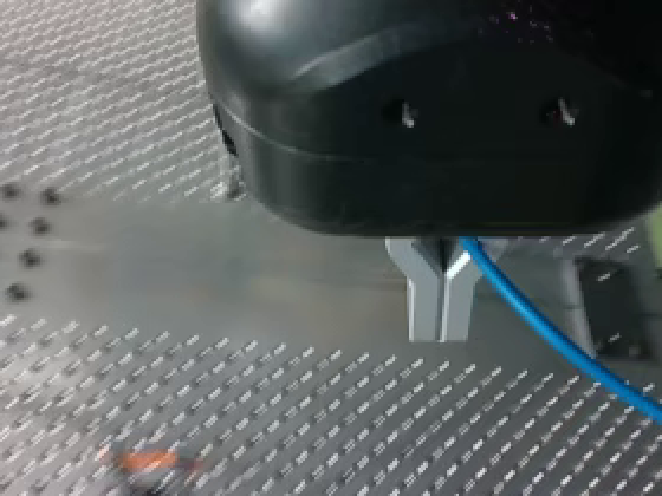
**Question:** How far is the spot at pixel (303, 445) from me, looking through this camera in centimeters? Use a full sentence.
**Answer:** Judging by eye, the spot at pixel (303, 445) is 46.5 centimeters from the camera.

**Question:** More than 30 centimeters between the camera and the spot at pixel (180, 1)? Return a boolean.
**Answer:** True

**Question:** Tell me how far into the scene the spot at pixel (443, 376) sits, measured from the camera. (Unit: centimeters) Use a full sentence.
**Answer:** The spot at pixel (443, 376) is at a depth of 51.2 centimeters.

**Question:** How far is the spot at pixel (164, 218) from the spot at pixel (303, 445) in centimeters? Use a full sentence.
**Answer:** The spot at pixel (164, 218) and the spot at pixel (303, 445) sit about 21.3 centimeters from each other.

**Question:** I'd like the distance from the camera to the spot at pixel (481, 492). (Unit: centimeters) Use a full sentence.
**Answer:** The spot at pixel (481, 492) is at a depth of 46.1 centimeters.

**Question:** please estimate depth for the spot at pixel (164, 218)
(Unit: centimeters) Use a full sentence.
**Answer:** The spot at pixel (164, 218) appears at a camera distance of 56.7 centimeters.

